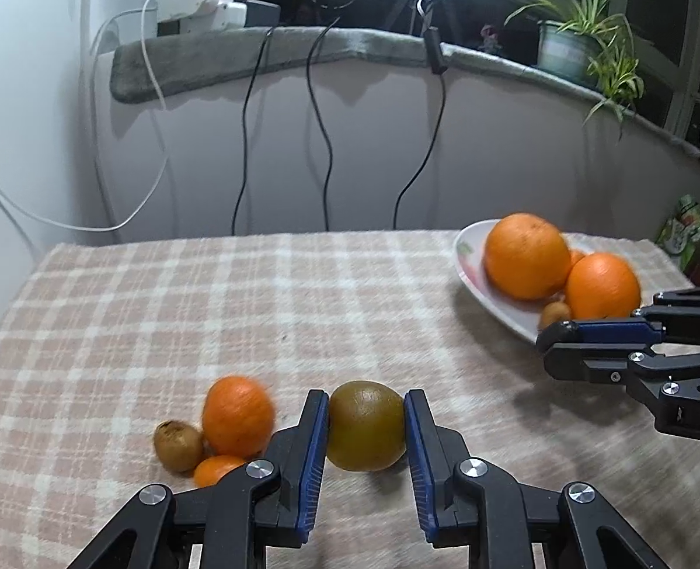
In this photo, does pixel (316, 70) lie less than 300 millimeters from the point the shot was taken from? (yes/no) no
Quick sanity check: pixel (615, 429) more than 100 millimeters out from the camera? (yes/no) yes
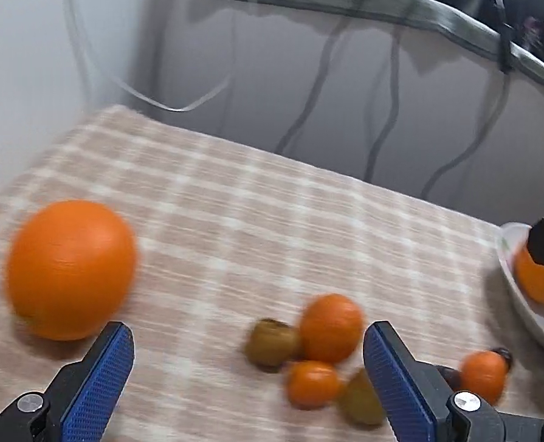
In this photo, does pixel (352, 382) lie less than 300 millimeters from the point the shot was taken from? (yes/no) yes
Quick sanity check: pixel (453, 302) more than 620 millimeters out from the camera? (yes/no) no
